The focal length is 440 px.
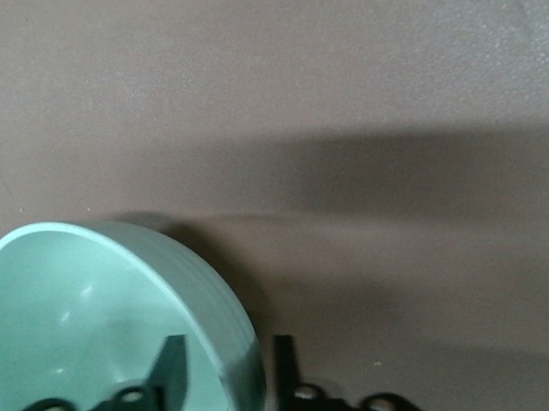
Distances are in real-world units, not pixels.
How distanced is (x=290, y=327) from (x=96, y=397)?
0.110 metres

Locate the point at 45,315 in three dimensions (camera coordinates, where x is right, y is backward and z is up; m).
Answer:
(-0.110, -0.203, -0.053)

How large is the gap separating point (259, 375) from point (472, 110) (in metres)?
0.108

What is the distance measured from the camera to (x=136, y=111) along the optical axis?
186 mm

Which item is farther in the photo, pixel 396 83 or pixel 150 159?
pixel 150 159

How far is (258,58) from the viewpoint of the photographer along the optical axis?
0.158m

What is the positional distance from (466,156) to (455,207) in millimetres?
17

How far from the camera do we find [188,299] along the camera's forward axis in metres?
0.132

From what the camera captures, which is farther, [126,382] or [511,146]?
[126,382]

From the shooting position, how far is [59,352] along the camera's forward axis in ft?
0.691

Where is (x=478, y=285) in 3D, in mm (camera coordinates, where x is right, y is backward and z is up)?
(66, -143, -26)

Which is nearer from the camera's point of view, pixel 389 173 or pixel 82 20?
pixel 389 173

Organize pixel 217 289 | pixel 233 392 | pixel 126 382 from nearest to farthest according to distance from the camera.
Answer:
pixel 233 392 < pixel 217 289 < pixel 126 382

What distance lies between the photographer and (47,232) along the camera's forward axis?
0.153 meters

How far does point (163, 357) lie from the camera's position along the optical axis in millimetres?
141

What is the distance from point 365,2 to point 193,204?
10.1cm

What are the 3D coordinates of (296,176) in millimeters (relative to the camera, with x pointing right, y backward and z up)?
(8, -162, 11)

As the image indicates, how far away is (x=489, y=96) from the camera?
5.15 inches

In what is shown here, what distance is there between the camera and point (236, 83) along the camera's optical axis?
164 millimetres

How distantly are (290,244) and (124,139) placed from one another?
89mm

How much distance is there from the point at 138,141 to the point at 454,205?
5.14 inches

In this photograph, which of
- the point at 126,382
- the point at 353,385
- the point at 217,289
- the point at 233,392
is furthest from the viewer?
the point at 126,382

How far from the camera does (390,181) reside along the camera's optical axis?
14.9 centimetres
